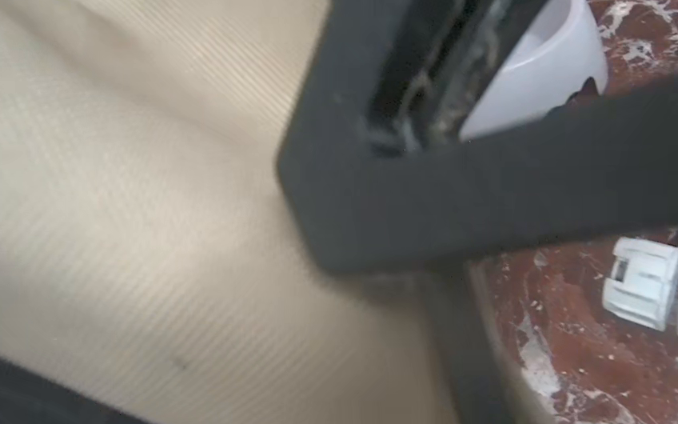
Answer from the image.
[request] Work out how far the surface at (387, 125) is from the surface at (522, 12). I need it in cm.
[reply] 2
[request] Work out how far the surface at (10, 94) is from the surface at (144, 228). I need it in cm.
[reply] 3
[request] Which is further into the scene, the surface at (10, 94) or the surface at (387, 125)?
[reply] surface at (10, 94)
[request] How far back from the lens is the surface at (144, 228) (cm)?
[reply] 8
[request] Is the surface at (11, 63) at a shallower depth than the surface at (522, 12)? (yes/no)
[reply] no
